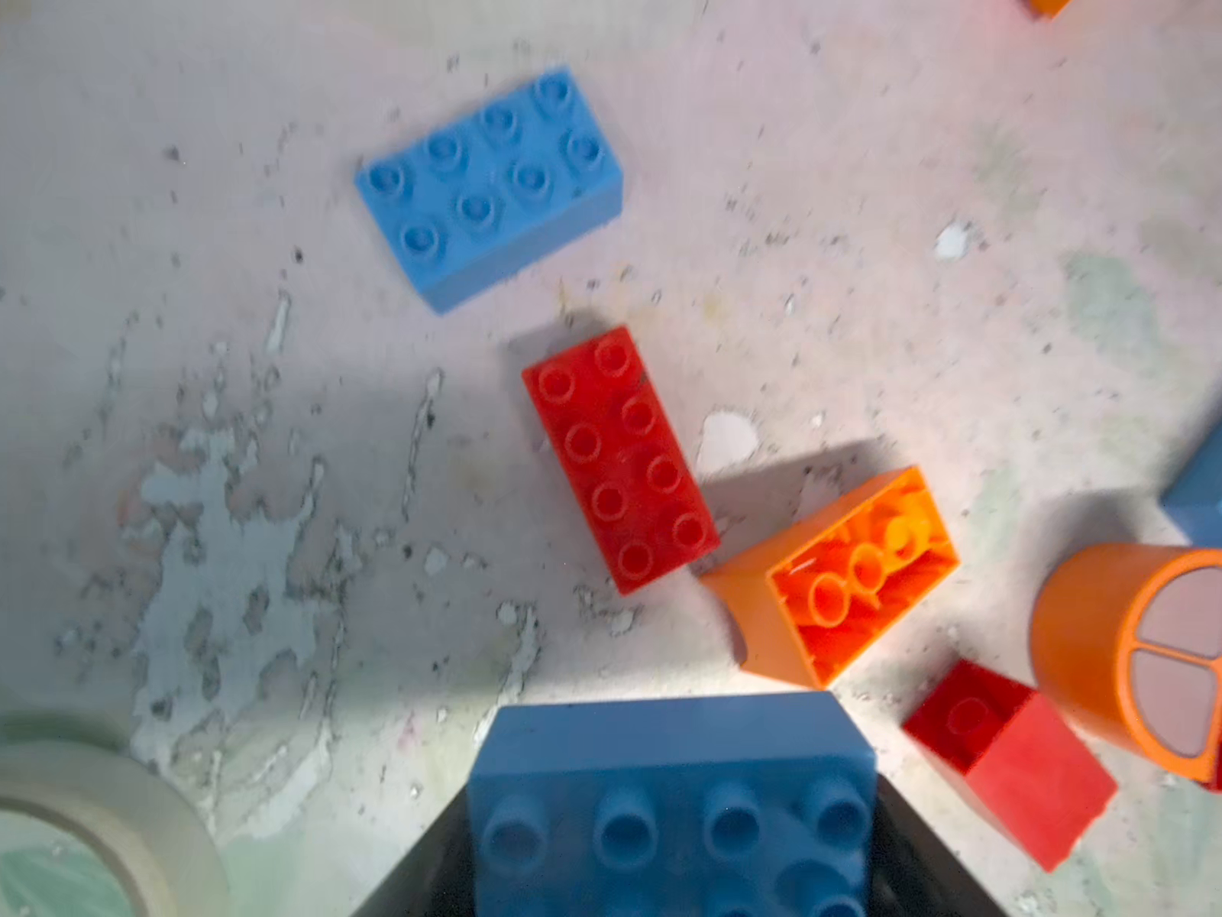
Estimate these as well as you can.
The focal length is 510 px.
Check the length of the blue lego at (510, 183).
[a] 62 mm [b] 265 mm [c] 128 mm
[a]
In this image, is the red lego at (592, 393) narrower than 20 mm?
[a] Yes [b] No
[b]
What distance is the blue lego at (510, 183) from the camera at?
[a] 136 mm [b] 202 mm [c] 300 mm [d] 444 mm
[a]
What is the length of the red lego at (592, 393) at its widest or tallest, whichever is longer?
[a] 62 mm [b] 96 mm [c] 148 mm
[a]
